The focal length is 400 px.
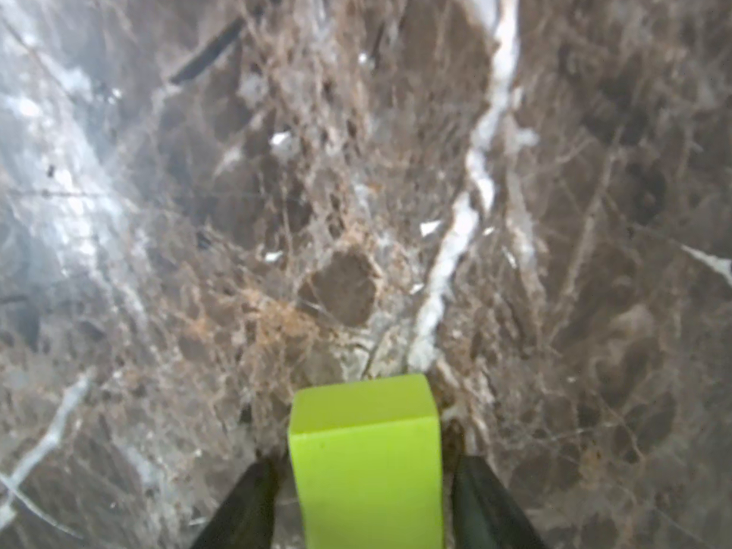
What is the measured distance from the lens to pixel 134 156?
7.3 centimetres

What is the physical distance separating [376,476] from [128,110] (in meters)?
0.080

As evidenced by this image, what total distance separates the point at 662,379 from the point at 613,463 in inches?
0.96

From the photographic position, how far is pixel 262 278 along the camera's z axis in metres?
0.082

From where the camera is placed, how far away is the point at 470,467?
3.59 inches

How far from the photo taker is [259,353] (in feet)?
0.288

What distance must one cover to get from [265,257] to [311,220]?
12mm

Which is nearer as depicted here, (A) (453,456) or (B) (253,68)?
(B) (253,68)

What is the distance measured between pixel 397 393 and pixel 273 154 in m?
0.052

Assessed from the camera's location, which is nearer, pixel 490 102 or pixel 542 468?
pixel 490 102

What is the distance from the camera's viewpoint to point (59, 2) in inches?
2.56

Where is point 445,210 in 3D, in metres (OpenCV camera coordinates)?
(0.016, -0.012, 0.081)

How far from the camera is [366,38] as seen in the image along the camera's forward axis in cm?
7.0

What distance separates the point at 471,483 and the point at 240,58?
9.0 cm

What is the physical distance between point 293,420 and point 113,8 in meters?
0.077

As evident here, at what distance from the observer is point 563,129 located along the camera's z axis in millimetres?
78

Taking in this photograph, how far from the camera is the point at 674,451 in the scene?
10.7 cm

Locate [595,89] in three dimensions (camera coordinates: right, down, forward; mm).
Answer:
(45, -34, 76)

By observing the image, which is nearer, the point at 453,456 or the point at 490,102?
the point at 490,102

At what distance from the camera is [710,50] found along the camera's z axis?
7.6cm

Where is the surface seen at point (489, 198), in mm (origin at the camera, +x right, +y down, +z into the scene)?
(25, -15, 81)
